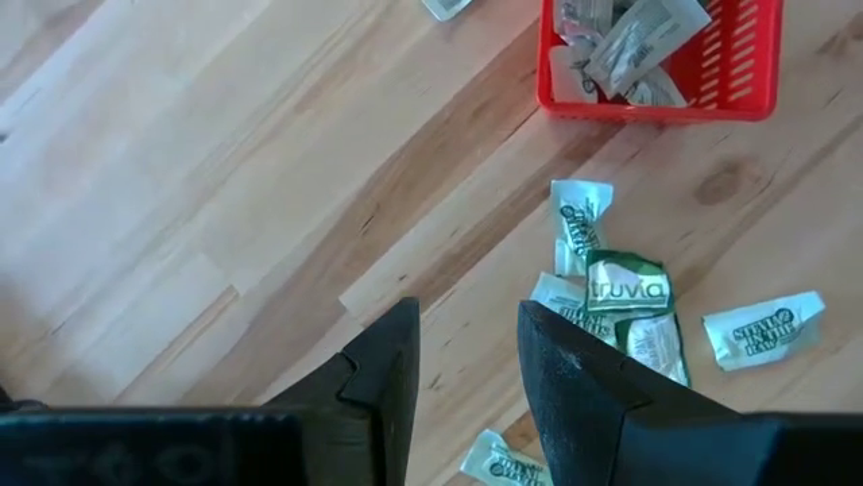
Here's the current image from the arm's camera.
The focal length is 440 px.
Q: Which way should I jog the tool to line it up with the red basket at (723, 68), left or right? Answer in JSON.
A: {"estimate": "right"}
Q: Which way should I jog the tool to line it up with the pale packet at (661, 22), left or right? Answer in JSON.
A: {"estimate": "right"}
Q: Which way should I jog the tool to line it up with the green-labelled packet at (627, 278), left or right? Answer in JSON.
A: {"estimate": "right"}
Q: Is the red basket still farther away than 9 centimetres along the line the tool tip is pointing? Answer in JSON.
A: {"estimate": true}
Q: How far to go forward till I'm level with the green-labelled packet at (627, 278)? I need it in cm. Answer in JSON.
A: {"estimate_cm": 14.3}
